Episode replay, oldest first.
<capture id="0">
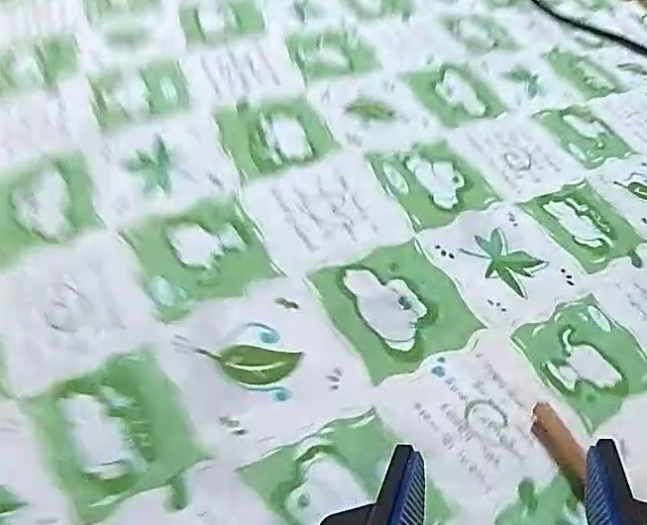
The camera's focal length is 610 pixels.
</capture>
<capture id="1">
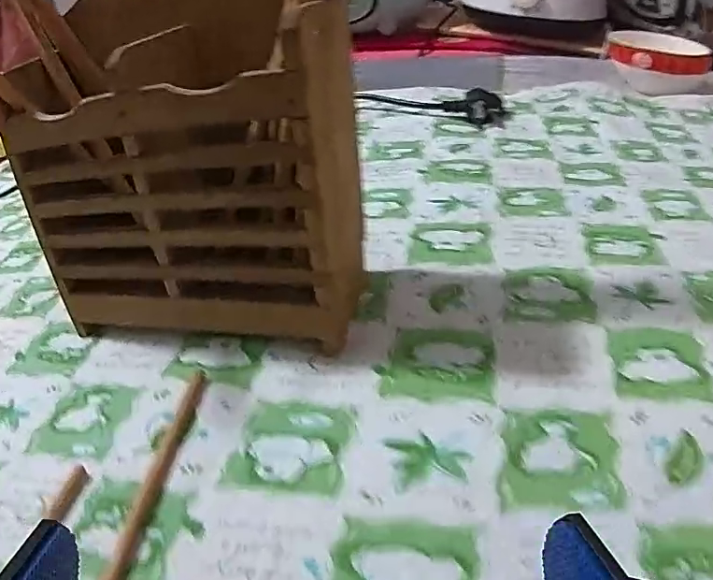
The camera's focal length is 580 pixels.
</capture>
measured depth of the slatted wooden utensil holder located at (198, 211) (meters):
0.222
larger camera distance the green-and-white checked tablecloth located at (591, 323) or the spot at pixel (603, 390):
green-and-white checked tablecloth located at (591, 323)
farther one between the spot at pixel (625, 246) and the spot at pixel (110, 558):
spot at pixel (625, 246)
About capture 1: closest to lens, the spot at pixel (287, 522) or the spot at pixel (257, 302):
spot at pixel (287, 522)
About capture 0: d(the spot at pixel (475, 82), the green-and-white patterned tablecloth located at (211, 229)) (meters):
0.159
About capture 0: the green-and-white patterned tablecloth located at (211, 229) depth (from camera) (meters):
0.211
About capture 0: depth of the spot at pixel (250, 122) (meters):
0.249
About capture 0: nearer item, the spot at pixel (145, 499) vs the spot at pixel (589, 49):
spot at pixel (145, 499)
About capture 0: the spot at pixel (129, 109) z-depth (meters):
0.245
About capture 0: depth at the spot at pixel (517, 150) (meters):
0.261
